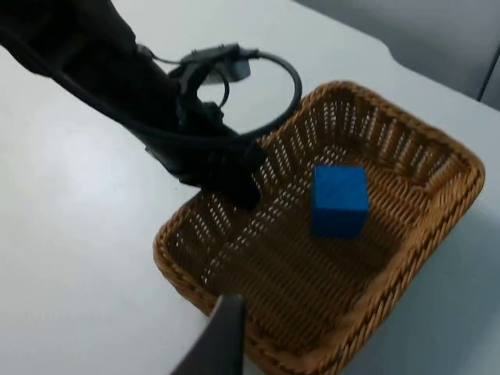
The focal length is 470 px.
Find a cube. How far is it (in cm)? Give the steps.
Location: (340, 199)
Edges: (339, 166), (339, 237)
Size in pixels = 237 - 166 = 71 px
Real size ~ 7.7 cm
Depth = focal length * real size / size in pixels = 470 * 7.7 / 71 = 51.0 cm
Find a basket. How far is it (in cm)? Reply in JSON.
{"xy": [178, 269], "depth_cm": 42.8}
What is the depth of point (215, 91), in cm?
68.0
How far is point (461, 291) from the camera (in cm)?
48.2
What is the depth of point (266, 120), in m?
0.641
